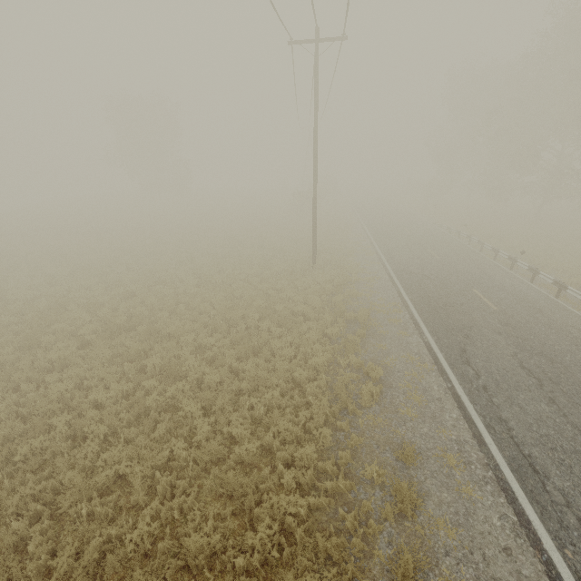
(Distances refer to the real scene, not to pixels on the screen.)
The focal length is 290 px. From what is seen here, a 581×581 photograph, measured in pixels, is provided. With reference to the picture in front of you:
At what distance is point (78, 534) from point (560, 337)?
15.7m

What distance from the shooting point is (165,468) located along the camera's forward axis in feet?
22.8

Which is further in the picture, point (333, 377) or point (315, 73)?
point (315, 73)

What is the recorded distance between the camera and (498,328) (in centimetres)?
1170

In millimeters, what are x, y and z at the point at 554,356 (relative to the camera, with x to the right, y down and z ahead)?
(9092, 2269, 10016)

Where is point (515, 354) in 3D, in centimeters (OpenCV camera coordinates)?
(784, 223, 1014)

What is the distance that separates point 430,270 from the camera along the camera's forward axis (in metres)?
17.7

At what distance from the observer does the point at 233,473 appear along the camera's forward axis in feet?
20.8

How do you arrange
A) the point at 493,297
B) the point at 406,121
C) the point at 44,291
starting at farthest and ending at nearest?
the point at 406,121
the point at 44,291
the point at 493,297

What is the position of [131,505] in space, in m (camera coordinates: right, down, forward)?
(-3.39, 4.57, 6.18)

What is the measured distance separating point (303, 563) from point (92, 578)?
3.72 meters

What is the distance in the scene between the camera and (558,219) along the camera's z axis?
32656mm

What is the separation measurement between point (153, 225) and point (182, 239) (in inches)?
275

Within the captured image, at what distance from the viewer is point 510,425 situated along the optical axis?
754 cm

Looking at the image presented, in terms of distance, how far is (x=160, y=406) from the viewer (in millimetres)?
8453

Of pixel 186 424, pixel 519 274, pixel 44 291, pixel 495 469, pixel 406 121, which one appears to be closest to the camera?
pixel 495 469

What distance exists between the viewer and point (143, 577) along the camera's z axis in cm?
474

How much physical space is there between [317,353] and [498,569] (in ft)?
21.8

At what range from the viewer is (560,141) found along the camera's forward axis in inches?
1128

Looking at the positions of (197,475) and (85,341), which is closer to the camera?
(197,475)

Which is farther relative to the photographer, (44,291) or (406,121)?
(406,121)
